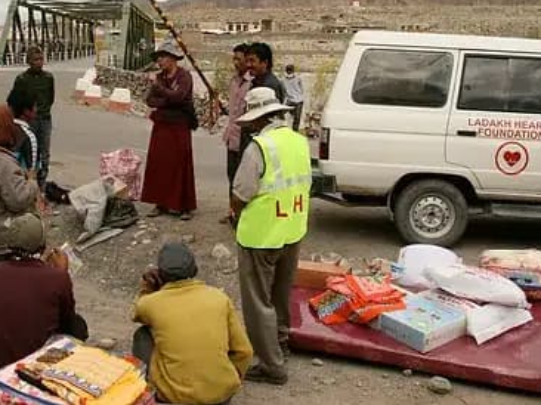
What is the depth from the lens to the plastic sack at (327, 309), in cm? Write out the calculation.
Edge pixels: (309, 307), (350, 307)
Real size across the line of sight: about 27.9 cm
Size in the image = 350 - 309 = 41 px
Focal length: about 800 px
Depth = focal length * real size / size in the image = 800 * 27.9 / 41 = 544.4 cm
